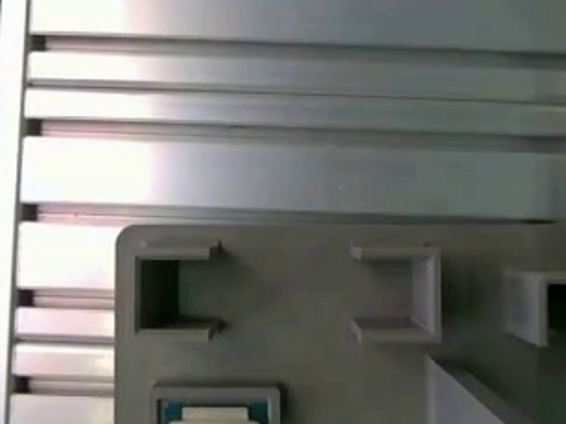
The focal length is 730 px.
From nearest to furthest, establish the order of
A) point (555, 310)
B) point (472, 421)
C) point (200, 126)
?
point (472, 421)
point (555, 310)
point (200, 126)

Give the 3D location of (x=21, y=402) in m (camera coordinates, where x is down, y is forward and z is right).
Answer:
(0.088, 0.340, -0.121)

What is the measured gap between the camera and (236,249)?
13.12 inches

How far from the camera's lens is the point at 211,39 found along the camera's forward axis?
341 millimetres

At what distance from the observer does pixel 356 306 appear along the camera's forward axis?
0.331m

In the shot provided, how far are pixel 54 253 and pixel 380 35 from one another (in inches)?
7.19

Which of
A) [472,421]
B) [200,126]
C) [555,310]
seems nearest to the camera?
[472,421]

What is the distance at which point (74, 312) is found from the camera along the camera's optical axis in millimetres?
341

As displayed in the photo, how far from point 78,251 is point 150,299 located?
0.054 meters

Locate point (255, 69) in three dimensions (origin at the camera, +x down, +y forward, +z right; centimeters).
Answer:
(-6.7, 34.0, -1.3)

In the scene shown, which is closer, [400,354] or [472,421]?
[472,421]

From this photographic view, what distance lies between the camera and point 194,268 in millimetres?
333

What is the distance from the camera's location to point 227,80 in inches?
13.41

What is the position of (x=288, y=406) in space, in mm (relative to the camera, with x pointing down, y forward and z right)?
(87, 331, 3)

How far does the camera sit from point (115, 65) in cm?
34.2

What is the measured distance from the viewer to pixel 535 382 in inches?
12.99

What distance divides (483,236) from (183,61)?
161 mm

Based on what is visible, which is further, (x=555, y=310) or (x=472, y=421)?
(x=555, y=310)

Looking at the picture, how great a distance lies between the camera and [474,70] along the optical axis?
0.338 meters

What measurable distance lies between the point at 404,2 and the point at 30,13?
0.177 meters

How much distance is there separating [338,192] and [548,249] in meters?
0.100

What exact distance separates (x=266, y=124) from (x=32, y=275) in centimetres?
12.9

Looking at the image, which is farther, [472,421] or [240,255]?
[240,255]
